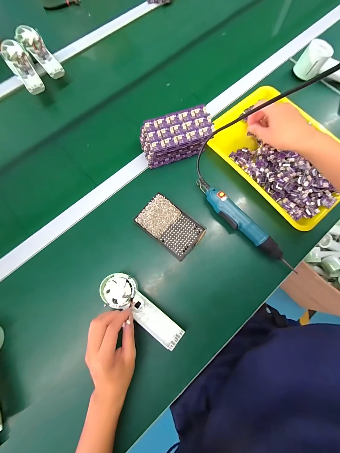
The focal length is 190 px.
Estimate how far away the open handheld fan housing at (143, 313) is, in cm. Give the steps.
Edges: (103, 279), (182, 336)
Real size ≈ 18.5 cm
Size in the image = sqrt((182 - 103)^2 + (336 - 279)^2) = 97 px
Distance = focal length * real size / size in the image = 190 * 18.5 / 97 = 36.2 cm
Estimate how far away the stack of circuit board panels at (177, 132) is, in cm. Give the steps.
Edges: (141, 147), (213, 125)
Real size ≈ 17.8 cm
Size in the image = sqrt((213 - 141)^2 + (147 - 125)^2) = 75 px
Distance = focal length * real size / size in the image = 190 * 17.8 / 75 = 45.1 cm
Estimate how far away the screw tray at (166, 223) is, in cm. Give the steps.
Edges: (145, 205), (194, 246)
Real size ≈ 14.0 cm
Size in the image = sqrt((194 - 145)^2 + (246 - 205)^2) = 64 px
Distance = focal length * real size / size in the image = 190 * 14.0 / 64 = 41.6 cm
